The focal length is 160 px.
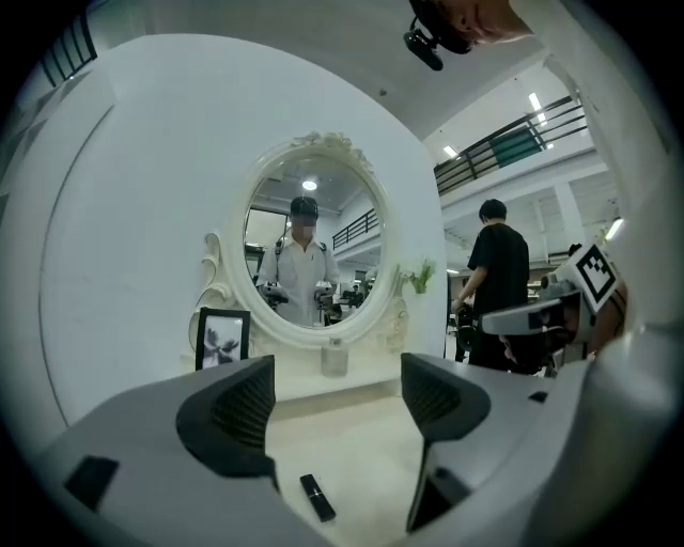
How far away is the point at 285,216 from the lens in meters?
0.46

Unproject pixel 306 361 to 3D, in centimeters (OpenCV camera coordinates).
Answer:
(-9.6, 23.5, 39.5)

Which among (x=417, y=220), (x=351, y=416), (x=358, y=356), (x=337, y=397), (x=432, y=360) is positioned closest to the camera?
(x=432, y=360)

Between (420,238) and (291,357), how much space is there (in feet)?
2.27

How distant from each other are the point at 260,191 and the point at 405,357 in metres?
0.53

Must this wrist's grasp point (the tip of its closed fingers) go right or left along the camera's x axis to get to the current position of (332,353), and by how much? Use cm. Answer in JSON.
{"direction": "left", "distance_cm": 3.0}

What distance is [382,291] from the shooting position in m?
0.52

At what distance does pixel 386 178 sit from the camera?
0.62 m

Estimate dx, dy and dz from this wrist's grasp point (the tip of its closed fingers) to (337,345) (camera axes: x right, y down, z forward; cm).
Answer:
(-2.0, 12.0, 26.0)

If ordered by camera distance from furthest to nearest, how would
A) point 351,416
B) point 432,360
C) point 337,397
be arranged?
point 337,397
point 351,416
point 432,360

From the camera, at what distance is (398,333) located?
513 mm

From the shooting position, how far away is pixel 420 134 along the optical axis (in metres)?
3.34

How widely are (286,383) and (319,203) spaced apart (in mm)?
519

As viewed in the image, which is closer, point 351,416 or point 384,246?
point 351,416

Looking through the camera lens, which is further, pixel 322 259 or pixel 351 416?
pixel 322 259

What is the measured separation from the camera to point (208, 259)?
1.037ft

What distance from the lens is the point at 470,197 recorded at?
7.239ft

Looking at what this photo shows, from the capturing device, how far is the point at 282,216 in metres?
0.46

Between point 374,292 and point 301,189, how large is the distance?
41.8 cm

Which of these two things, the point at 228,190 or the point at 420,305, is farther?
the point at 420,305

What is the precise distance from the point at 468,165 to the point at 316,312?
4001 mm

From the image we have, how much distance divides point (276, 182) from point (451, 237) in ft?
16.13

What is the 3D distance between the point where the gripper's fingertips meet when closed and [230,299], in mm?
352

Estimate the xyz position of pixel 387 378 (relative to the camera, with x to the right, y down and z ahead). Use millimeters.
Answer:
(114, 263, 356)

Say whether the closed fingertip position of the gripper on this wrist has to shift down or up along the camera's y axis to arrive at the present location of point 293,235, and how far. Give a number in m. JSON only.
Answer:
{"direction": "up", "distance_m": 0.170}

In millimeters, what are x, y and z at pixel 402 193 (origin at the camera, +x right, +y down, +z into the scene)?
(273, -365, 663)

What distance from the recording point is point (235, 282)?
34.0 cm
